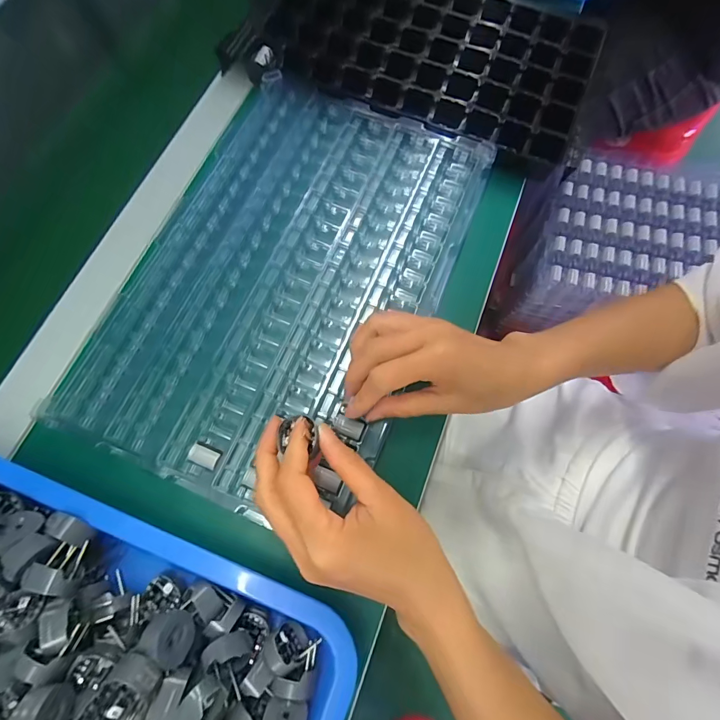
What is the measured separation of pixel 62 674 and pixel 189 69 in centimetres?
161.0

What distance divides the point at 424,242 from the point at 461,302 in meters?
0.167

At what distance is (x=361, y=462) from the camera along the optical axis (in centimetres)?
23.7

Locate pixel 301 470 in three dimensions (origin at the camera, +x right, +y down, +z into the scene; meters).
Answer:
(-0.032, 0.060, 0.212)

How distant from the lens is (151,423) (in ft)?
0.945

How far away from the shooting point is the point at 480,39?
1.315ft

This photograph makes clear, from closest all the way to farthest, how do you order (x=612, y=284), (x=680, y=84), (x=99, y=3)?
(x=612, y=284)
(x=680, y=84)
(x=99, y=3)

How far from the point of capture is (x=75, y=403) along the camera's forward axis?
287 mm

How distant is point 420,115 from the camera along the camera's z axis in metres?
0.374

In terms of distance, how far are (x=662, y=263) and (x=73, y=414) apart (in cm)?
62.5

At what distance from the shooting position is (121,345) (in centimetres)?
30.5

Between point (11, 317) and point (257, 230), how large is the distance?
2.068 feet

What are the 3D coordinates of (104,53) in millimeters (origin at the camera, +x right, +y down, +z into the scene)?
(-767, -919, 1172)

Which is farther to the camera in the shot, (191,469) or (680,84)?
(680,84)

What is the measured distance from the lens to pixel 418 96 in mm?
379

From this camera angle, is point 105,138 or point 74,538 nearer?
point 74,538

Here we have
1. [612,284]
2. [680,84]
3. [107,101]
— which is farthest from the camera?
[107,101]

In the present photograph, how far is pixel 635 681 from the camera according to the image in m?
0.187

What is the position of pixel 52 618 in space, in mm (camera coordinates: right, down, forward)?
(-173, 145, 219)

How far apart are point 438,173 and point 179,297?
25.7cm

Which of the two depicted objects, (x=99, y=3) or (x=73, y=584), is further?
(x=99, y=3)

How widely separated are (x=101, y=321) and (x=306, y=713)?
0.998 feet

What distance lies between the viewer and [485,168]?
358mm
